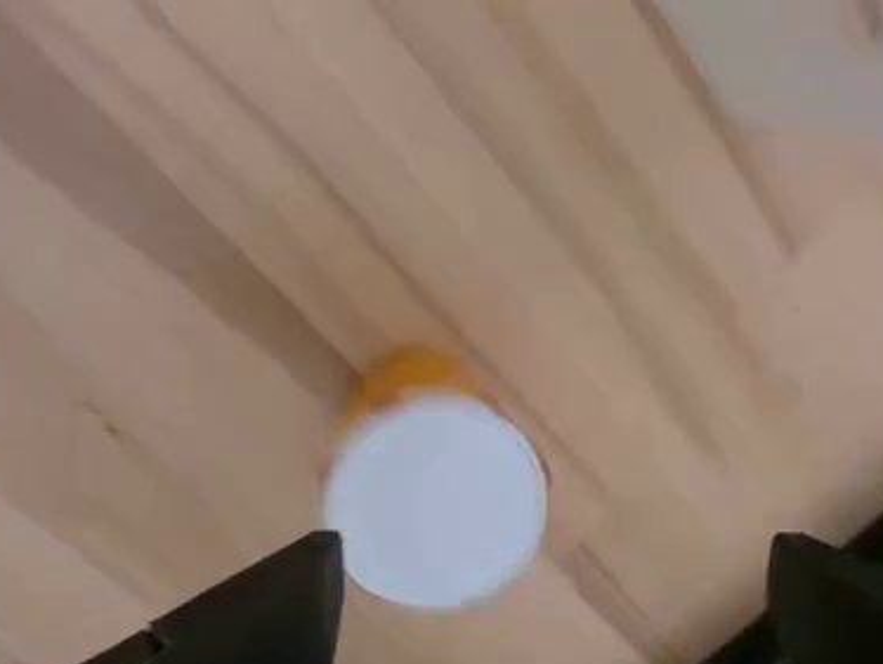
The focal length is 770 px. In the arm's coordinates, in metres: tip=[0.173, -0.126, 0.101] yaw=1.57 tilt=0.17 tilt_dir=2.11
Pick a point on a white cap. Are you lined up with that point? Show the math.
White cap: pixel (437, 476)
Where the gripper would land: (510, 449)
Offset right in the picture ≈ -0.015 m
Offset up in the picture ≈ -0.005 m
Picture right, in the arm's axes = (cos(yaw), sin(yaw)) = (cos(1.57), sin(1.57)) = (0.001, 1.000)
Picture up, in the arm's axes = (-sin(yaw), cos(yaw)) = (-1.000, 0.001)
Move = offset right × picture right + offset up × picture up = -0.015 × (0.001, 1.000) + (-0.005) × (-1.000, 0.001) = (0.005, -0.015) m
New position = tip + move = (0.173, -0.126) + (0.005, -0.015) = (0.178, -0.141) m
Length of the move = √(0.005² + (-0.015)²) = 0.016 m
Lined up (within 0.02 m)? 0.016 < 0.02, so yes
